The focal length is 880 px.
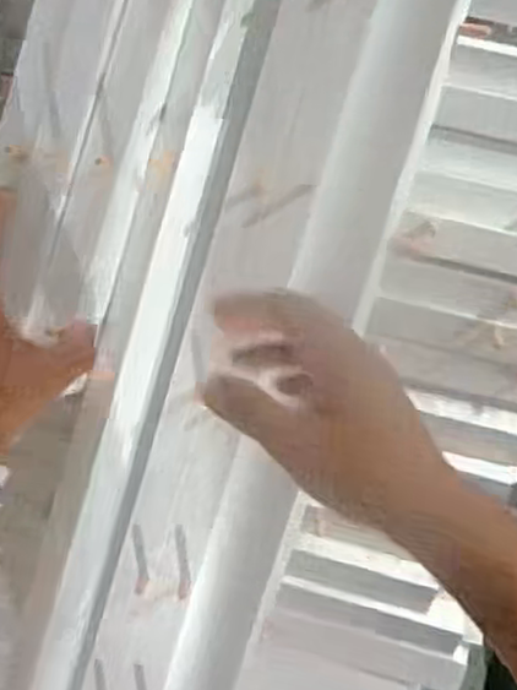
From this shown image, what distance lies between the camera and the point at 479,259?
0.551 m

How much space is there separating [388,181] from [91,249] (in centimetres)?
17.4

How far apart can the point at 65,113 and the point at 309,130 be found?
0.138 m

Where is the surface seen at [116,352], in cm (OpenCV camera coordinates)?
(-8.7, 0.4, 53.2)

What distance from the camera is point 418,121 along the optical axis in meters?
0.504

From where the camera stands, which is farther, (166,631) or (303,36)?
(166,631)

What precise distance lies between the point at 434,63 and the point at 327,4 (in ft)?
0.226

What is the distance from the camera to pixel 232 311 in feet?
1.462

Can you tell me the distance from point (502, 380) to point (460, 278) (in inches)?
2.96

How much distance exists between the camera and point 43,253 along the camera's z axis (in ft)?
1.582

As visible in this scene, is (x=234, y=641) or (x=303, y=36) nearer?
(x=303, y=36)

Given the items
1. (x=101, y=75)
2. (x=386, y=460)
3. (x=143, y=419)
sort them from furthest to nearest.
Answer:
(x=143, y=419)
(x=101, y=75)
(x=386, y=460)

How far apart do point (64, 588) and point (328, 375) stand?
9.88 inches

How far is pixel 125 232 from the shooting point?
511 millimetres

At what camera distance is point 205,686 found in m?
0.586

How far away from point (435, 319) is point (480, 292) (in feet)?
0.104

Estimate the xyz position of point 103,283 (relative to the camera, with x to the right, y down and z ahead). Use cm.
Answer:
(-9.0, -3.6, 50.4)

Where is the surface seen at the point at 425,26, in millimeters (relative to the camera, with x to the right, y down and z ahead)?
(92, -177, 485)

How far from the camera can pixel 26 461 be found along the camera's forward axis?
62.7 centimetres

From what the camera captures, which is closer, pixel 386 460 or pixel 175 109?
pixel 386 460

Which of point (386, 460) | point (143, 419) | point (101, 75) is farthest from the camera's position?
point (143, 419)

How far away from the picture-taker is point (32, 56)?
470mm

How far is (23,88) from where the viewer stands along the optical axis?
472 millimetres
